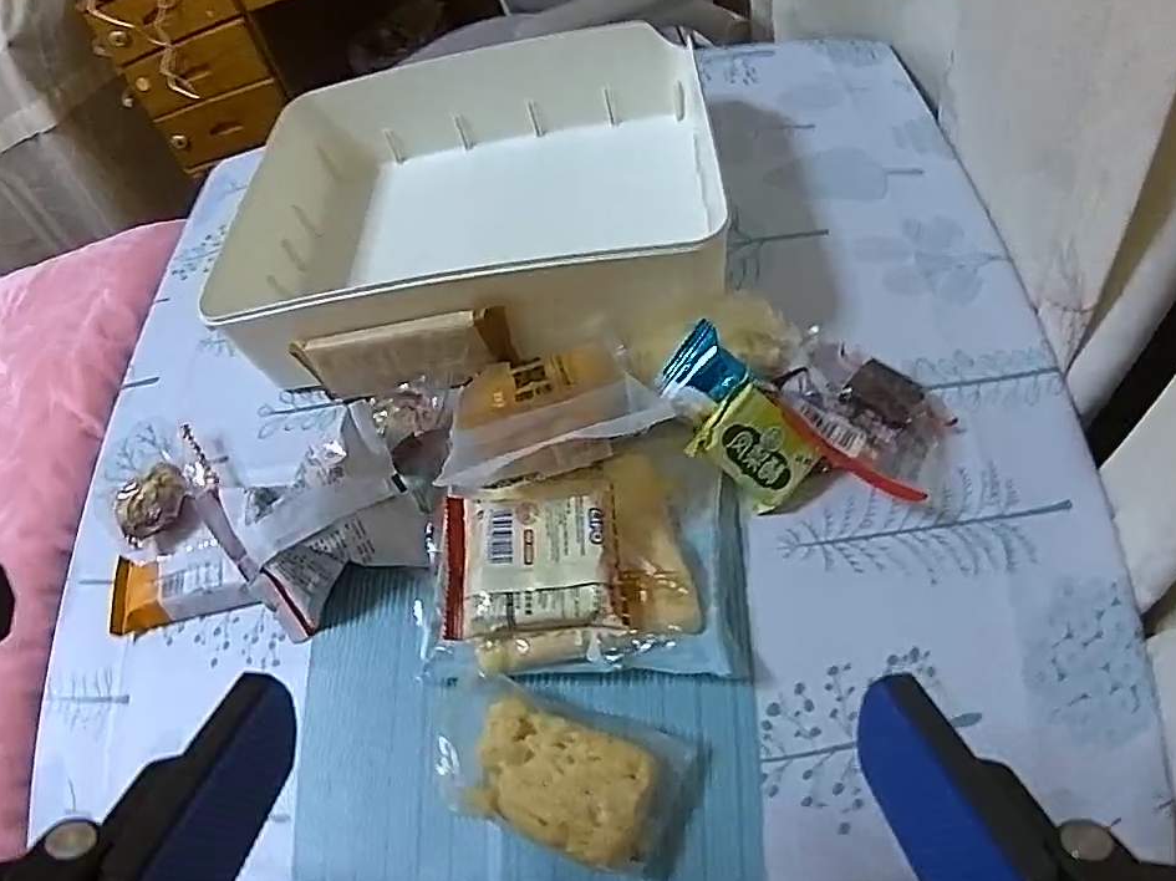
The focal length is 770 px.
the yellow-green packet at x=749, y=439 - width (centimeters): 4
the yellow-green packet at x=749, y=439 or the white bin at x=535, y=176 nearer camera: yellow-green packet
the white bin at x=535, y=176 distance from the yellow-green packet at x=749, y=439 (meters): 0.29
